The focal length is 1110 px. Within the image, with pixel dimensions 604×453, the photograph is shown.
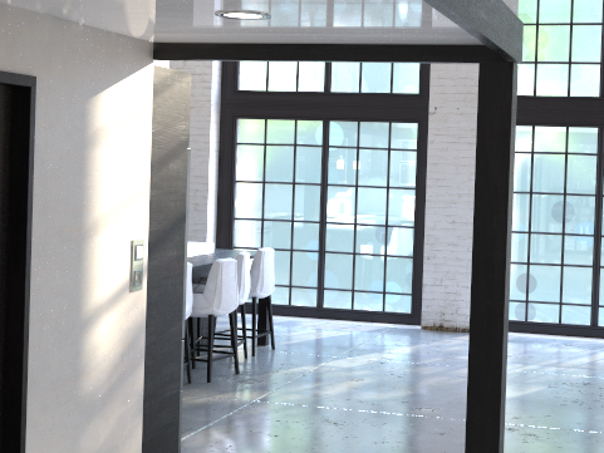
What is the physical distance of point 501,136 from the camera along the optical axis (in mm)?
5000

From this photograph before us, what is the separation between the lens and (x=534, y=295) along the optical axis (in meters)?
11.7

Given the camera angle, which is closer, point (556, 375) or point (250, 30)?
point (250, 30)

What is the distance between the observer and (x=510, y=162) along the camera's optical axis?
5.01 metres

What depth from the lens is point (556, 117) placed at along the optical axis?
11482mm

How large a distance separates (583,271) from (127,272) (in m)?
7.09

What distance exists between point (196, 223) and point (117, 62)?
23.9 feet

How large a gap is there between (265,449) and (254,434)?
37 cm

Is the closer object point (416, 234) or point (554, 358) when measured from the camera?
point (554, 358)

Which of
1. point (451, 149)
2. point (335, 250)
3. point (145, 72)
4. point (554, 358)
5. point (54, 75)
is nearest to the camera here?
point (54, 75)

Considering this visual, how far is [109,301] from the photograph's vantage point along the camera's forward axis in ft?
17.7

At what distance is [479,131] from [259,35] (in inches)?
43.6

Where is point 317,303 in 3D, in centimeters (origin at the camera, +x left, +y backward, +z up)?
(-17, -1247, -85)

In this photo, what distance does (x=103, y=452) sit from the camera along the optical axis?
5.41 meters

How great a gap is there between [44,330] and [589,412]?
14.6 ft

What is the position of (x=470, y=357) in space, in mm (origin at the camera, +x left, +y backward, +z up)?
(-773, -5087, -599)

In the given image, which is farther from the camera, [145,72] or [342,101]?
[342,101]

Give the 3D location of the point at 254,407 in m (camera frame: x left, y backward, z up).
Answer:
(0.33, -7.83, -1.25)

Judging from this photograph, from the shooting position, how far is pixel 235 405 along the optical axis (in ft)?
25.8

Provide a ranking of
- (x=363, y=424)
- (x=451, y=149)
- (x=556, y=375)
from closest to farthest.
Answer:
(x=363, y=424)
(x=556, y=375)
(x=451, y=149)

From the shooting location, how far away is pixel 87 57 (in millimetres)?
5061

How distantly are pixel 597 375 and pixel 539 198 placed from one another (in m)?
2.81

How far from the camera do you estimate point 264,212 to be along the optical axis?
12.6 m
